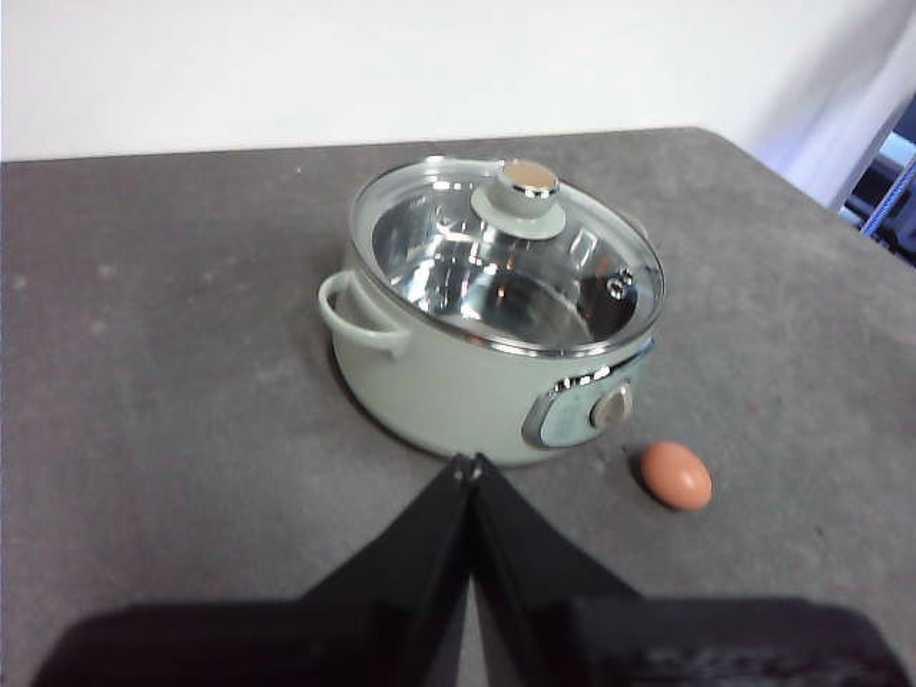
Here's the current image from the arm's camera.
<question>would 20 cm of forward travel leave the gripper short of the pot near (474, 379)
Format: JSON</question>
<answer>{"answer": true}</answer>
